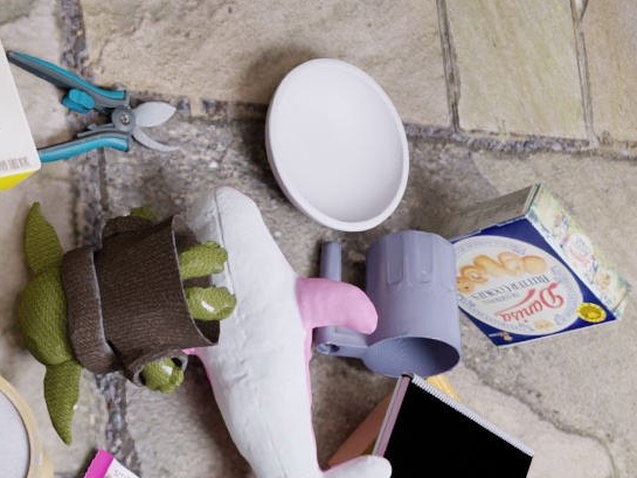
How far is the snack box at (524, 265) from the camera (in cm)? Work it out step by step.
Endpoints: (458, 304), (614, 266)
Physical span ≈ 14.5 cm
Span in pixels = sqrt((614 - 458)^2 + (304 - 266)^2) = 161 px
Focal length ≈ 1070 px
Distance from the camera = focal length * physical span / span in pixels = 1070 * 14.5 / 161 = 96.4 cm
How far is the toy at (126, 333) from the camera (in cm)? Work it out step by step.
Endpoints: (176, 216), (65, 443)
Physical span ≈ 17.7 cm
Span in pixels = sqrt((176 - 65)^2 + (443 - 216)^2) = 253 px
Distance from the camera = focal length * physical span / span in pixels = 1070 * 17.7 / 253 = 74.9 cm
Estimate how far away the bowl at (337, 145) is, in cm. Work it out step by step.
Endpoints: (336, 59), (336, 231)
Physical span ≈ 14.9 cm
Span in pixels = 231 - 59 = 172 px
Distance from the camera = focal length * physical span / span in pixels = 1070 * 14.9 / 172 = 92.7 cm
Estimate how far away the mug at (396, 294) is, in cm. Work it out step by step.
Endpoints: (313, 335), (460, 335)
Physical span ≈ 12.6 cm
Span in pixels = 460 - 313 = 147 px
Distance from the camera = focal length * physical span / span in pixels = 1070 * 12.6 / 147 = 91.7 cm
